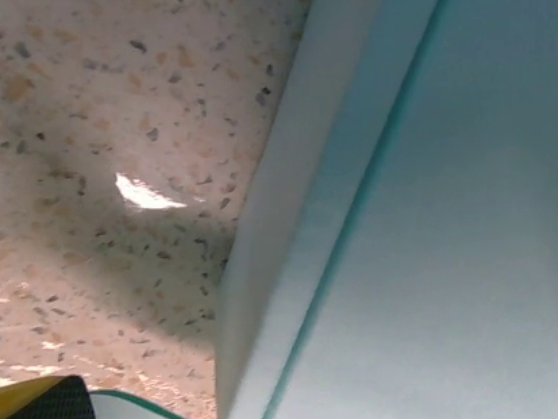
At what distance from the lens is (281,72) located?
10.3 cm

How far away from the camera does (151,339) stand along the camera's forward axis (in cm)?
13.2

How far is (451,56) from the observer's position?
72 millimetres

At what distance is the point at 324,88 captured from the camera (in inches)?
3.19

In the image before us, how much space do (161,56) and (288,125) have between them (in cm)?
2.7

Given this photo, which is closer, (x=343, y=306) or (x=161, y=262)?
(x=343, y=306)

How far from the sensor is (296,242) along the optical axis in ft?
0.266

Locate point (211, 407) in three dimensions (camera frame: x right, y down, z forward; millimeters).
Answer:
(-18, 55, 147)

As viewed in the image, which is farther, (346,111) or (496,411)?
(496,411)

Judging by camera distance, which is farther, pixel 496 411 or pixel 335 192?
pixel 496 411

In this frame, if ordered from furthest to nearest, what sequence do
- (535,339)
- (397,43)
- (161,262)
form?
(161,262) → (535,339) → (397,43)

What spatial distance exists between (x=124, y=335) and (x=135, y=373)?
0.51 inches

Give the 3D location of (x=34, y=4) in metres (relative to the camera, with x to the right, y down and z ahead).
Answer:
(-0.041, -0.034, 0.092)

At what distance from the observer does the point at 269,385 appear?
0.092m

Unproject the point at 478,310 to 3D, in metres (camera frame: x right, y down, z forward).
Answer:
(0.035, 0.018, 0.090)

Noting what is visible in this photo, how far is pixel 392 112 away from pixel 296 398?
0.053m

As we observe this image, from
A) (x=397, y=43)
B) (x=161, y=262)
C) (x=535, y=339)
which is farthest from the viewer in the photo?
(x=161, y=262)

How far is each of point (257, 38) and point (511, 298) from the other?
0.218ft

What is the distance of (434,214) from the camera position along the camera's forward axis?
0.081 meters

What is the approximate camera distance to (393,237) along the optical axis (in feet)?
0.269

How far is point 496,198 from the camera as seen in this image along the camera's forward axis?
0.267 feet

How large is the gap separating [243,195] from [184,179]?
0.013m

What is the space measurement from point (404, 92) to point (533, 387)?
0.219 ft
